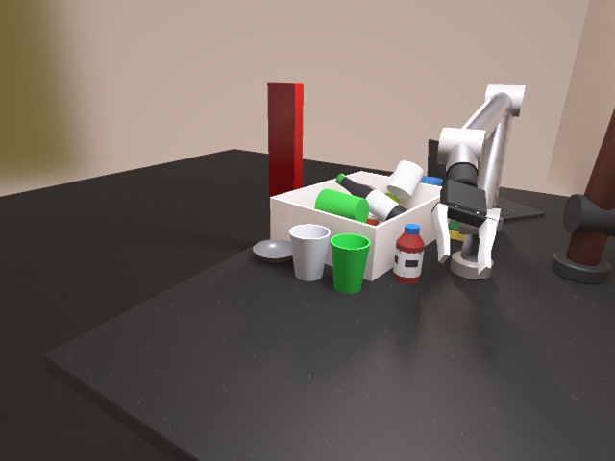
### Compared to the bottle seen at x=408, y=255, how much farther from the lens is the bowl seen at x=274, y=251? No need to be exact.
0.15 m.

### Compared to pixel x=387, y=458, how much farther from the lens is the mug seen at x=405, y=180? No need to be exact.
0.62 m.

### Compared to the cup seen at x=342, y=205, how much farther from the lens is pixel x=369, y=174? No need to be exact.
0.32 m.

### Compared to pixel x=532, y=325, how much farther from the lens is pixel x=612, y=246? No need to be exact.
0.34 m.

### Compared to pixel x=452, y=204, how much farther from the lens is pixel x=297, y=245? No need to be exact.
0.20 m.

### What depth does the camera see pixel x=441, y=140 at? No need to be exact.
0.70 m.

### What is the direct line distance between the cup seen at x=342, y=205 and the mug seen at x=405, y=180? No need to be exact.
0.24 m.

